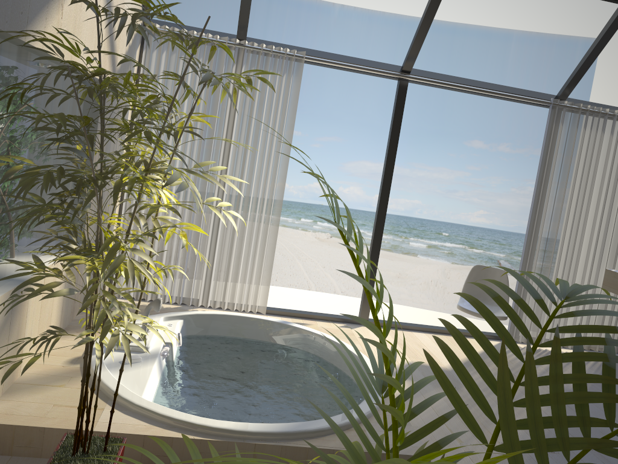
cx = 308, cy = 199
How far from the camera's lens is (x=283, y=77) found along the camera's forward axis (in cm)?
409

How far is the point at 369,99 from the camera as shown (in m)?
14.6

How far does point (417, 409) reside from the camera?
922 millimetres

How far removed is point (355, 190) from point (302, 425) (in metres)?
12.6

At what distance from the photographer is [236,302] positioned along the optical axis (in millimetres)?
4233

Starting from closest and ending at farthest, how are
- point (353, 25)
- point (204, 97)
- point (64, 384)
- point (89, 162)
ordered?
point (64, 384), point (89, 162), point (204, 97), point (353, 25)

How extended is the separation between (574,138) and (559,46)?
36.3ft

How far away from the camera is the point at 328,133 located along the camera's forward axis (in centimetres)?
1462

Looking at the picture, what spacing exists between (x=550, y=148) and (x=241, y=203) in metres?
2.61

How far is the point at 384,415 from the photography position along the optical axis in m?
0.91

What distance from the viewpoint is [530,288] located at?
35.0 inches

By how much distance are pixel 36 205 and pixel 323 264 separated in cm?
1359

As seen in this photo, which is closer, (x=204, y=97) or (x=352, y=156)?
(x=204, y=97)

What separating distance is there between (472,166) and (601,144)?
1025 cm

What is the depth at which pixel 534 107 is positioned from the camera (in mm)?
14195

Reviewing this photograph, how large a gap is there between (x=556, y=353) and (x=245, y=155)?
3490mm

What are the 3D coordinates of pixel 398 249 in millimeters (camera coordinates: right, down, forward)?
(2477, 1371, 14866)

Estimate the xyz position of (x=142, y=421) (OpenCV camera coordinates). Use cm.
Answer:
(-69, 91, 220)

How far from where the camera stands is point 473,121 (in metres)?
14.5

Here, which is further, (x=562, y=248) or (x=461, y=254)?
(x=461, y=254)

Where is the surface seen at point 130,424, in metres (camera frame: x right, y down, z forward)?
(-0.73, 0.91, 2.17)

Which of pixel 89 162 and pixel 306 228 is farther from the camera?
pixel 306 228

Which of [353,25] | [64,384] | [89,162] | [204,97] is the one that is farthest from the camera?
[353,25]
